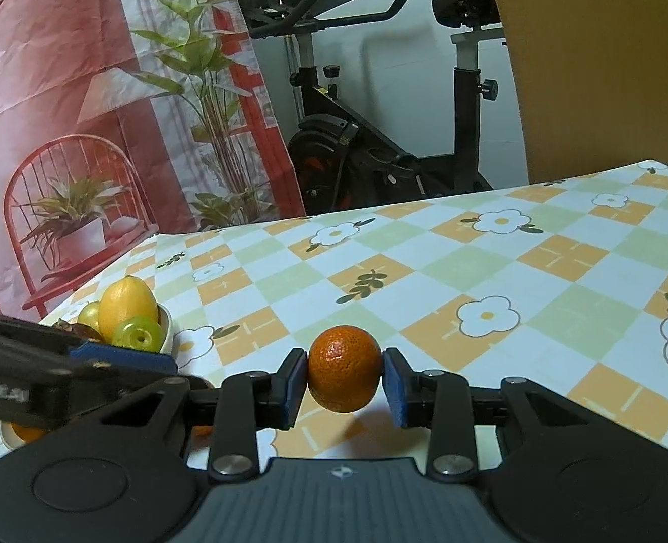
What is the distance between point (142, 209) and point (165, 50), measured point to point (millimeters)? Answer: ~482 mm
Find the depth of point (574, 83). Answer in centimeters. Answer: Somewhere near 38.2 cm.
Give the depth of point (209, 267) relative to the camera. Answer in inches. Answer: 17.4 in, roughly.
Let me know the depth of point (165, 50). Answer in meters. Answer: Around 0.890 m.
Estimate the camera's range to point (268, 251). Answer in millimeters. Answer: About 432 mm from the camera.
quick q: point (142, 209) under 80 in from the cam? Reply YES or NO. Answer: YES
